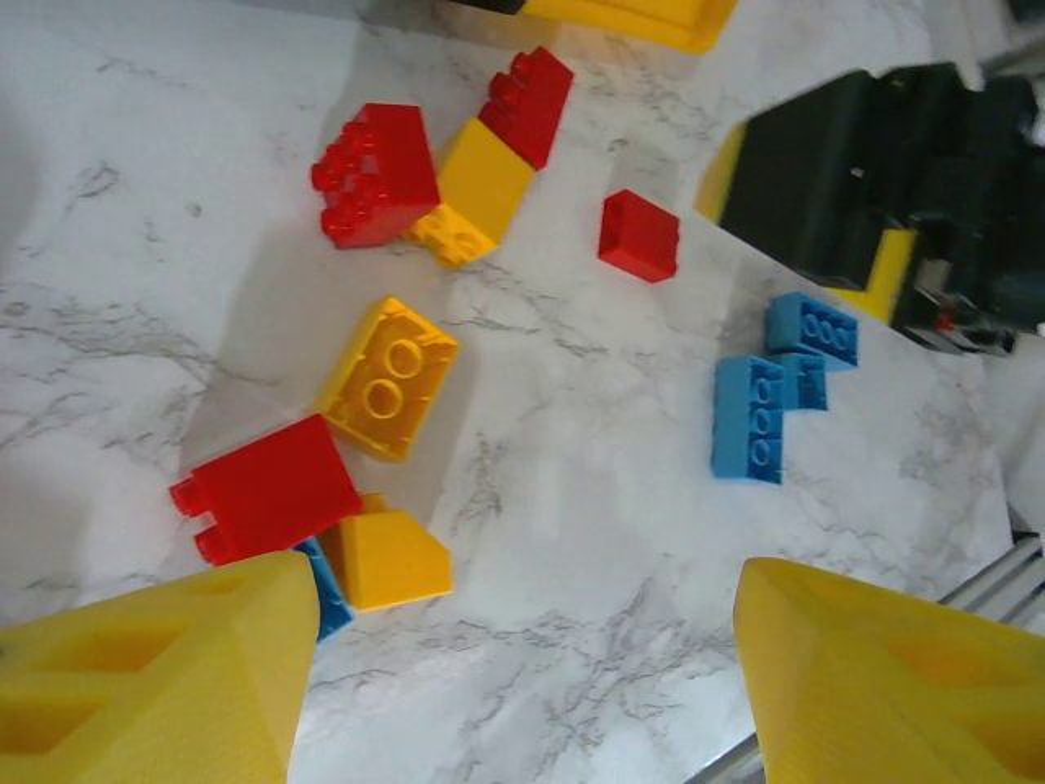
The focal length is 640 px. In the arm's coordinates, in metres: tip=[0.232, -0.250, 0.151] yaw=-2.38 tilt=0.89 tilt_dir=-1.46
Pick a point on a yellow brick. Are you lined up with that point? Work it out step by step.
Yellow brick: at (484, 180)
Where the gripper would land, going straight down: (300, 538)
Gap right in the image ~ 0.056 m
Gap up in the image ~ 0.124 m
Image right, in the arm's axes = (cos(yaw), sin(yaw)) = (cos(-2.38), sin(-2.38)) = (-0.724, -0.690)
Image up, in the arm's axes = (-sin(yaw), cos(yaw)) = (0.690, -0.724)
Move = gap right * image right + gap up * image up = 0.056 * (-0.724, -0.690) + 0.124 * (0.690, -0.724) = (0.045, -0.128) m
Goal = tip + move = (0.232, -0.250) + (0.045, -0.128) = (0.277, -0.378) m
Length of the move = sqrt(0.045**2 + (-0.128)**2) = 0.136 m
Lined up (within 0.02 m)? 0.136 >= 0.02, so no
